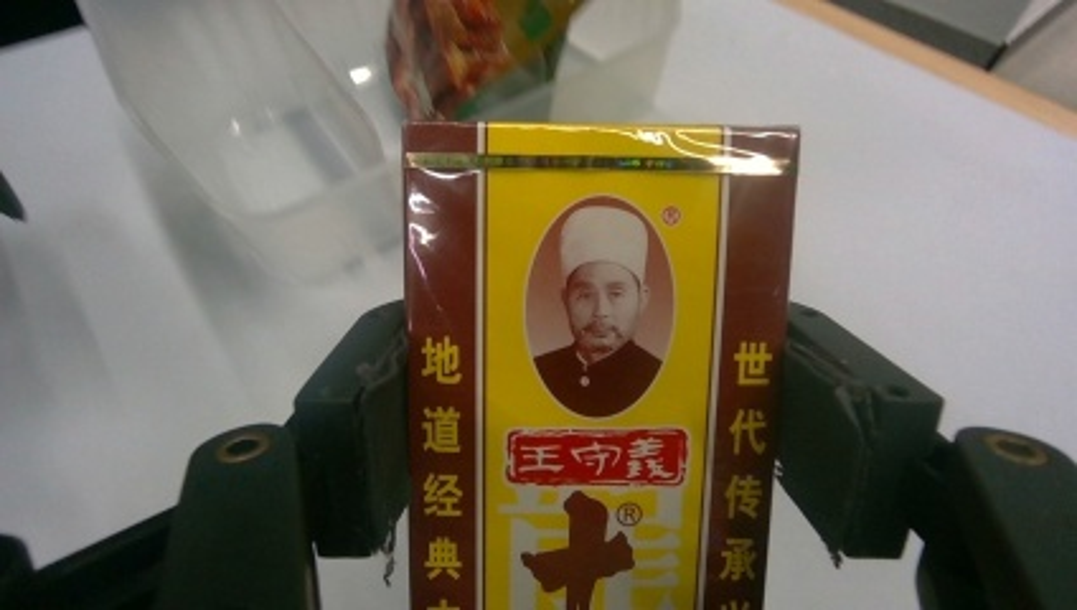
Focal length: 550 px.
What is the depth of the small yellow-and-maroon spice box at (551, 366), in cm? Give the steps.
Real size: about 5.5 cm
Edges: (410, 366), (778, 366)
Size in pixels = 778 - 410 = 368 px
Distance = focal length * real size / size in pixels = 550 * 5.5 / 368 = 8.2 cm
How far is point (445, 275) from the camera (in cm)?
8.1
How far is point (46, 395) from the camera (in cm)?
21.2
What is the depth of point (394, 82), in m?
0.285
